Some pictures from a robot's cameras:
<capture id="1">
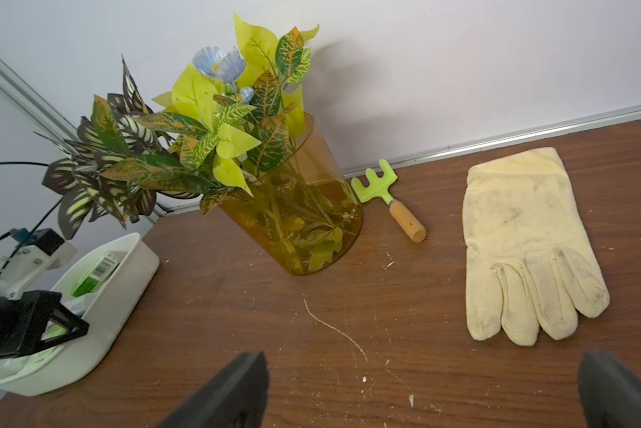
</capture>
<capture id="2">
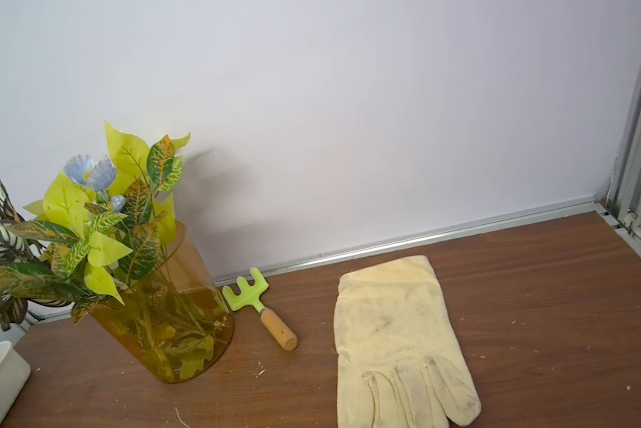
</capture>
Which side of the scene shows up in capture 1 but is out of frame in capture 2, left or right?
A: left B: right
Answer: A
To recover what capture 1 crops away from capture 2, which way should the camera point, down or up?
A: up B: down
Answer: A
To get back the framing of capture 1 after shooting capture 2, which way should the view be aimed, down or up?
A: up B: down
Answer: B
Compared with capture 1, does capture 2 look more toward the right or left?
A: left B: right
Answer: B
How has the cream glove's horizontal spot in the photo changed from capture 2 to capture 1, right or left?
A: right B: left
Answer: A
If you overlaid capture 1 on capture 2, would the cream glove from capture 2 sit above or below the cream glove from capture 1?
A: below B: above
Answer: A
